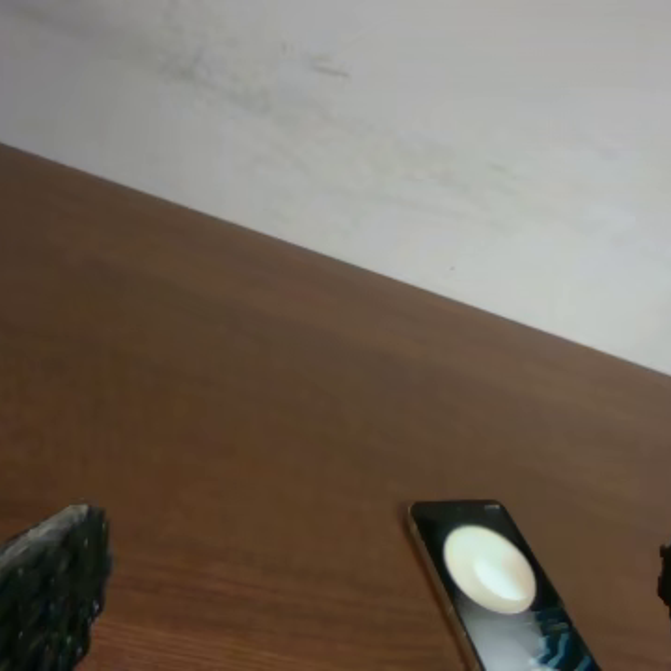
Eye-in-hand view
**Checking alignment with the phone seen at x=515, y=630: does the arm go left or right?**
right

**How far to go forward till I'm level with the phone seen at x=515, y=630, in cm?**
about 13.8 cm

